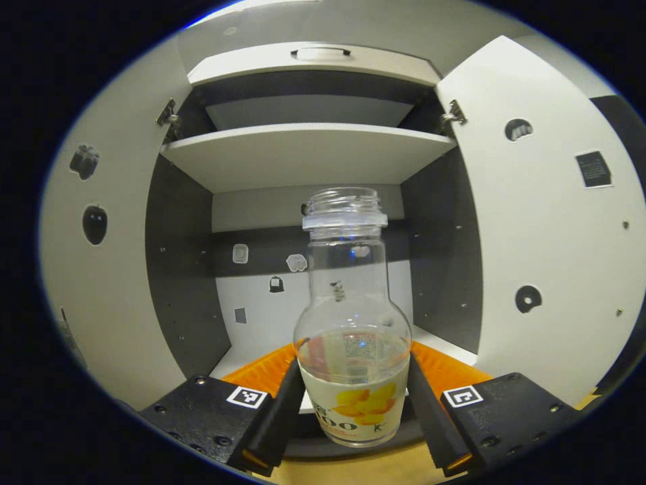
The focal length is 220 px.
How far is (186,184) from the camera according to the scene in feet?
1.122

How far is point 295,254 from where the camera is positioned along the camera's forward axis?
0.489m

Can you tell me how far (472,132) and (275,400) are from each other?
1.351 feet

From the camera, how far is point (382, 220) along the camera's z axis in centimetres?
10.0

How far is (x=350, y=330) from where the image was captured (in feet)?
0.301

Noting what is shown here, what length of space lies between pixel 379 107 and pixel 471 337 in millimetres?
586

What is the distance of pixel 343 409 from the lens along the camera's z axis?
8.4 cm

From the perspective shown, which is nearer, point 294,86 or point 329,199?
point 329,199

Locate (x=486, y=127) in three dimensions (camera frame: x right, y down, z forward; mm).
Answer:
(228, -197, 203)

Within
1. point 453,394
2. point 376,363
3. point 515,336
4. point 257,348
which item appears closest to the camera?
point 453,394

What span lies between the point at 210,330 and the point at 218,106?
1.739 ft

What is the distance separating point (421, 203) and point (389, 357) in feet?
1.457

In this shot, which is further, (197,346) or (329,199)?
(197,346)

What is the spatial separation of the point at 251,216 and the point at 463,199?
17.68 inches

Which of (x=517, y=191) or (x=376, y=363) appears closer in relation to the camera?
(x=376, y=363)

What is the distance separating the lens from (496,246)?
0.748ft

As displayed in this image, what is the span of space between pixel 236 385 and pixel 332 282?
0.261 ft

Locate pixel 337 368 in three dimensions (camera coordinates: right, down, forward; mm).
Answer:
(4, 69, 87)

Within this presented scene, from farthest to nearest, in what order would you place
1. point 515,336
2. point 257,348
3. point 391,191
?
point 391,191
point 257,348
point 515,336

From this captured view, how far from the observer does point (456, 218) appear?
1.080 ft

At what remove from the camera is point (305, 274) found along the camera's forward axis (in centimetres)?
48.5

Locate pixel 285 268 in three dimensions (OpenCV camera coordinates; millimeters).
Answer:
(-86, 66, 484)

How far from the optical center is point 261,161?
1.180ft
